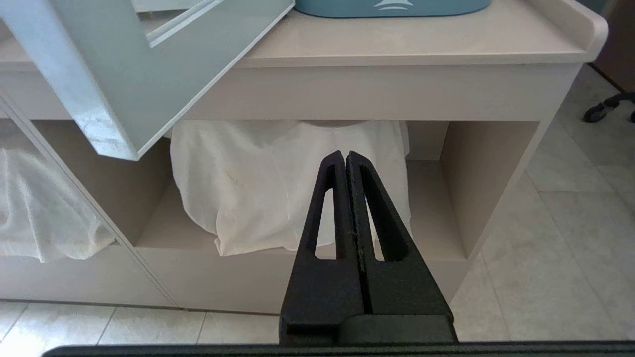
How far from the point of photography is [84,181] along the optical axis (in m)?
0.659

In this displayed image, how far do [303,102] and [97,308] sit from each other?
114.1 centimetres

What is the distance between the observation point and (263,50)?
432mm

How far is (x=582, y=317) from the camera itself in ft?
3.393

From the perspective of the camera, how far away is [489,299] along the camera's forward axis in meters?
1.081

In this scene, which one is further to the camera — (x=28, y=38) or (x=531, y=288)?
(x=531, y=288)

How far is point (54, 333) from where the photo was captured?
1.083m

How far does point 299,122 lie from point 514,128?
38.0 cm

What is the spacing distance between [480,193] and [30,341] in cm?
144.5

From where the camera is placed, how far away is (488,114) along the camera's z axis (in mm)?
470

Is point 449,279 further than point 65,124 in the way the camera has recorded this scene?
Yes

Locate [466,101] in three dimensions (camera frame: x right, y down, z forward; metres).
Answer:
(0.210, -0.110, 0.456)

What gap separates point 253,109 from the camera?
19.14 inches

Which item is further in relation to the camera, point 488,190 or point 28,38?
point 488,190

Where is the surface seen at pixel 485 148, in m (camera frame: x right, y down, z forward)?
(0.345, -0.064, 0.661)

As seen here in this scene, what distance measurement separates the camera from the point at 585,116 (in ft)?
5.291

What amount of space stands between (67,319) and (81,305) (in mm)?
53
